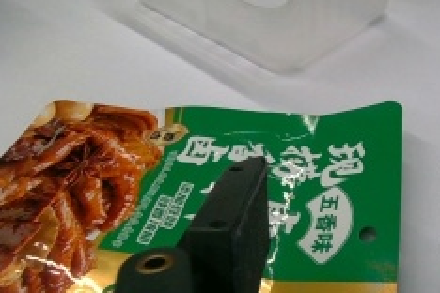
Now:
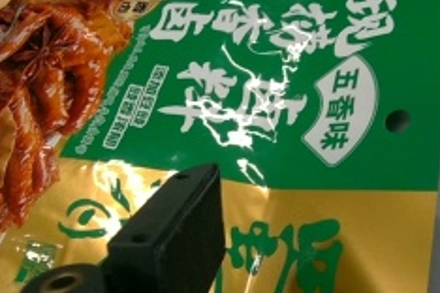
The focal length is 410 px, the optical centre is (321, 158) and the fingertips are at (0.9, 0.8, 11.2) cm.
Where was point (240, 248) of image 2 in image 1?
out of view
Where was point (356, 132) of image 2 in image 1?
[338, 241]
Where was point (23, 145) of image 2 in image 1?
[65, 237]
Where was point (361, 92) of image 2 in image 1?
[341, 213]
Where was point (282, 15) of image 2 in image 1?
[281, 154]
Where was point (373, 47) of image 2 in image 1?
[348, 182]
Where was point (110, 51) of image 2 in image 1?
[142, 168]
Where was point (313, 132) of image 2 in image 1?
[305, 239]
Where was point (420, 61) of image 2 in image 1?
[382, 193]
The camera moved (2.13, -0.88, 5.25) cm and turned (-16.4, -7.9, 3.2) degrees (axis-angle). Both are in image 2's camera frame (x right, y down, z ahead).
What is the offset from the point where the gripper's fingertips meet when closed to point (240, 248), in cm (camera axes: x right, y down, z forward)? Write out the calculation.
Same point in image 1: out of view, so can't triangulate
Depth ≈ 12.4 cm
Right of the camera = (x - centre x) × depth / focal length = (240 - 321) × 12.4 / 410 = -2.4 cm
Down from the camera = (y - centre y) × depth / focal length = (248 - 158) × 12.4 / 410 = 2.7 cm
From the fingertips = (right, down, depth) - fingertips = (-2.4, 2.7, 12.4) - (0.9, 0.8, 11.2) = (-3.3, 1.9, 1.2) cm
Would the fingertips close on that exact spot? no
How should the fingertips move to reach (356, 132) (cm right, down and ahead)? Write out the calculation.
Same point in image 1: (338, 241)
Lens distortion: small
With the camera's turn undone = (338, 241) rotated by (16.4, 7.9, -3.2) degrees = (396, 120)
Shift in x = 396 - 356 = 40 px
Pixels from centre = 396 - 321 = 75 px
Depth = (focal length × move right - pixels from centre × move ahead) / shift = (410 × 2.13 - 75 × 5.25) / 40 = (873.3 - 393.75) / 40 = 479.55 / 40 = 12.0 cm
Right of the camera = (x - centre x) × depth / focal length = (356 - 321) × 12.0 / 410 = 1.0 cm
Down from the camera = (y - centre y) × depth / focal length = (132 - 158) × 12.0 / 410 = -0.8 cm
From the fingertips = (right, down, depth) - fingertips = (1.0, -0.8, 12.0) - (0.9, 0.8, 11.2) = (0.1, -1.6, 0.8) cm
Would the fingertips close on that exact spot? maybe
